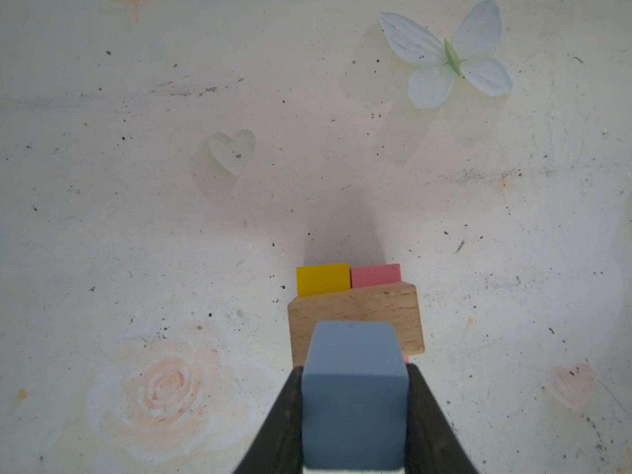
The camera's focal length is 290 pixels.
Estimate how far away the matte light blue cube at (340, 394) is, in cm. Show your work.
Real span ≈ 2.9 cm
Edge pixels: (302, 394), (407, 396)
Span in pixels = √((407 − 302)² + (396 − 394)²) = 105 px
Depth = focal length × real span / span in pixels = 290 × 2.9 / 105 = 8.0 cm
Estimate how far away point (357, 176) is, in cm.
21.5
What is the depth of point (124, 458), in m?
0.180
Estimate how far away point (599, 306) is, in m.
0.216
